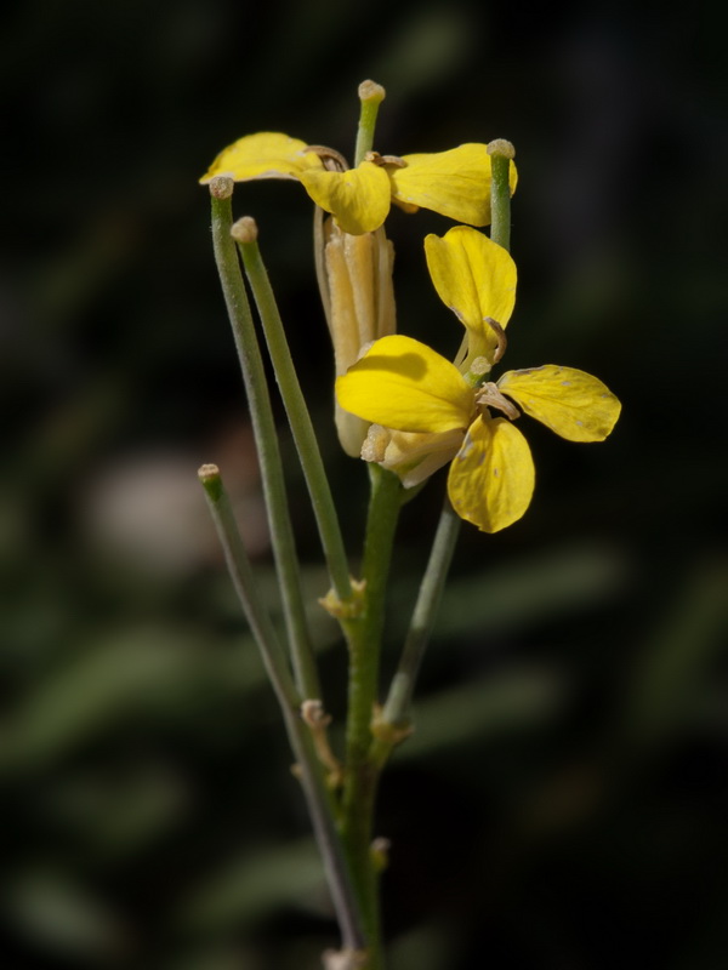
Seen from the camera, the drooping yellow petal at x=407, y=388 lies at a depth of 12.7 cm.
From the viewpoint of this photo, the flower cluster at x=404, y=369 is 12.7 cm away.
